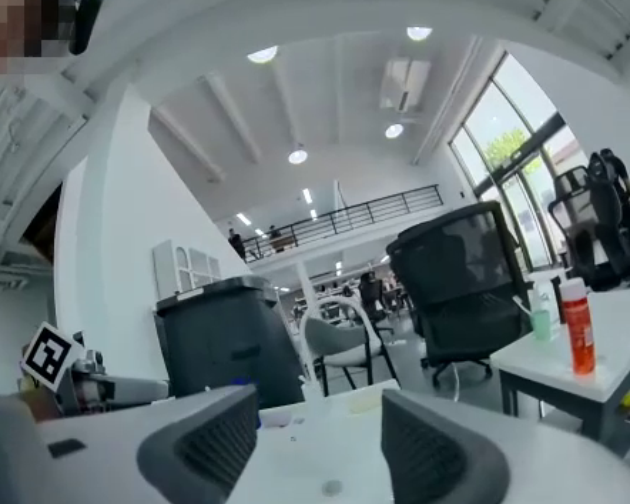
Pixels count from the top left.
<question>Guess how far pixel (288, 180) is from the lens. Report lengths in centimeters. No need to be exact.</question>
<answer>651 cm</answer>
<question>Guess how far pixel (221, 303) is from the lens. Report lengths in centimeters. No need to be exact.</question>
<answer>85 cm</answer>
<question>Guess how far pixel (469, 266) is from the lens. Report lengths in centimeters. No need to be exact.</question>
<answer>70 cm</answer>
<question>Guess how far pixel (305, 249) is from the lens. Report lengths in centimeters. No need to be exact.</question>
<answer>608 cm</answer>
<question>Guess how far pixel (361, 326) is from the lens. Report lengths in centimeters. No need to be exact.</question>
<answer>119 cm</answer>
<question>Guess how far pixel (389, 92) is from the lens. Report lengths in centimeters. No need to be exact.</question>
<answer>462 cm</answer>
